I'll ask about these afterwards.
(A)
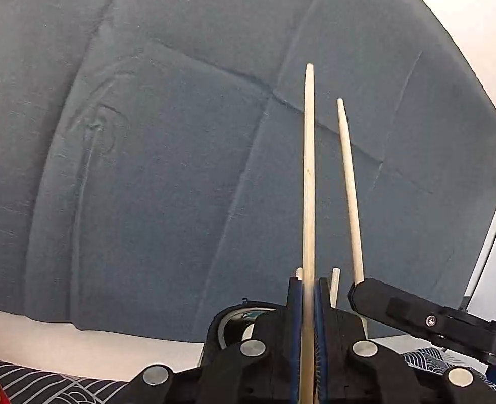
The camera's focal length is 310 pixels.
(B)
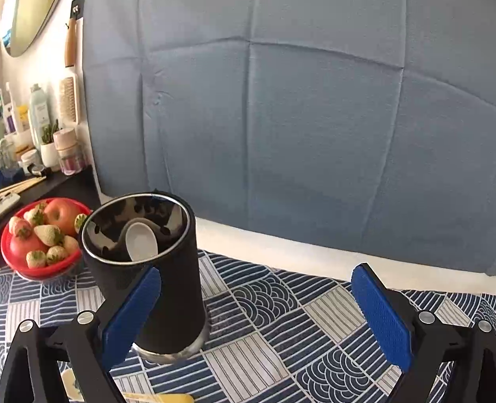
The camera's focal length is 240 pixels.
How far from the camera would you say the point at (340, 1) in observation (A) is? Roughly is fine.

Roughly 13 inches

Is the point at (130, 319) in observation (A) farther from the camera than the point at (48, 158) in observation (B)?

No

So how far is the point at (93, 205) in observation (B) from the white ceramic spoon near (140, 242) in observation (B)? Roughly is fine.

Roughly 15 inches

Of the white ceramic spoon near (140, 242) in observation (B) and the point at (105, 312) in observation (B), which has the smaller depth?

The point at (105, 312) in observation (B)

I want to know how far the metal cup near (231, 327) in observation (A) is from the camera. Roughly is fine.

Roughly 6 inches

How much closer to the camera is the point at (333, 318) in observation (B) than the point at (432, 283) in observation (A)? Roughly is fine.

12 inches

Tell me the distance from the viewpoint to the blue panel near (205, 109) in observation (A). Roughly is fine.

Roughly 12 inches

